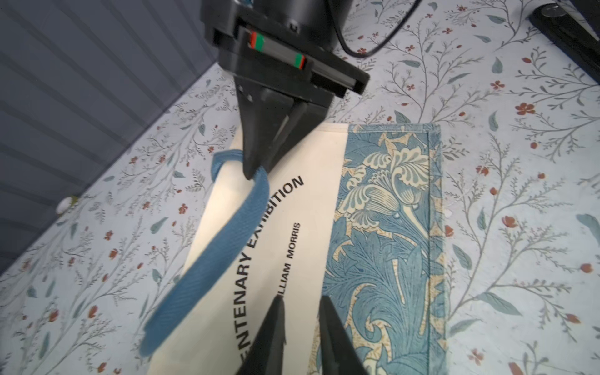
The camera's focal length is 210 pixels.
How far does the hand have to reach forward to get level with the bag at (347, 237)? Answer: 5.1 in
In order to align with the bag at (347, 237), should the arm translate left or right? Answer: right
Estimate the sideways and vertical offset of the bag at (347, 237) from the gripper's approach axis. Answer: 2.1 in to the right, 2.8 in down
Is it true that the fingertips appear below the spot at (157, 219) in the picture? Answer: yes
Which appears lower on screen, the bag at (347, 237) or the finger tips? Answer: the finger tips
